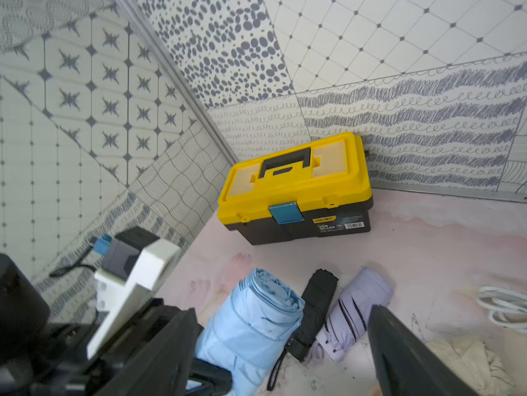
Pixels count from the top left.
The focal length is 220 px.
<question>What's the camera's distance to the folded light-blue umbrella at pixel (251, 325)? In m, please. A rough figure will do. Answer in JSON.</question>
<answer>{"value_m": 0.17}</answer>
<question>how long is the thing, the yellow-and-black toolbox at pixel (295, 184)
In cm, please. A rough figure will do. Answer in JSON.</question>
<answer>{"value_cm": 34}</answer>
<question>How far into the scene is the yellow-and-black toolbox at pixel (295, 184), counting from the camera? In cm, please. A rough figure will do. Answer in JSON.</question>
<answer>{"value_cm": 46}</answer>
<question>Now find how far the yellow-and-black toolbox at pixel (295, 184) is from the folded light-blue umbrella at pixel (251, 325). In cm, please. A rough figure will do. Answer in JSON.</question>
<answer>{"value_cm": 32}</answer>
